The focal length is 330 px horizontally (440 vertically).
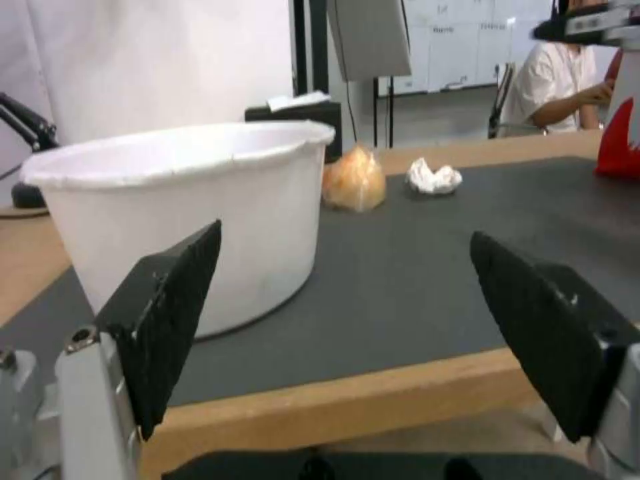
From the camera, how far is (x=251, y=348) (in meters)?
0.231

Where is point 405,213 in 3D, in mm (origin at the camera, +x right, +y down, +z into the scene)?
(110, -27, 416)

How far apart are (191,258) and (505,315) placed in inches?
4.18

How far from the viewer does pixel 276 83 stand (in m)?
0.759

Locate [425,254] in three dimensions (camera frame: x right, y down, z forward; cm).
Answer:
(10.6, 1.0, 32.5)

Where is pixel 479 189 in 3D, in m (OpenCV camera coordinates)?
(0.238, -0.058, 0.481)

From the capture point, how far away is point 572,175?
50.4cm

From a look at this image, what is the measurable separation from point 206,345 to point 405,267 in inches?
7.15

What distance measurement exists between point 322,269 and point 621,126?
483mm

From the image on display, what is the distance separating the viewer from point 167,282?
93mm

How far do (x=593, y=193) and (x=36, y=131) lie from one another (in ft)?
2.906

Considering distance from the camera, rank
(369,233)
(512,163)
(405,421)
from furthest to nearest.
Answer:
1. (512,163)
2. (369,233)
3. (405,421)

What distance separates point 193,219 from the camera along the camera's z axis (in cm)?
19.1

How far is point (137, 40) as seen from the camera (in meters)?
0.699

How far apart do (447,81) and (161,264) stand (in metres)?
3.204

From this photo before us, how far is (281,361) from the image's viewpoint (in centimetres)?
22.2

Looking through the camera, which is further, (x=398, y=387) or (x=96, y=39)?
(x=96, y=39)

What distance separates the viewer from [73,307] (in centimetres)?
27.4

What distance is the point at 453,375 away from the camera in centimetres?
21.0

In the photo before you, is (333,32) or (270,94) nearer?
(270,94)

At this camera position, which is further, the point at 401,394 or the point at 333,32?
the point at 333,32

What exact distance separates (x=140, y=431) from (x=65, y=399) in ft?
0.077

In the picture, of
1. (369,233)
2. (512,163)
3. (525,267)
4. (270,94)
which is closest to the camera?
(525,267)
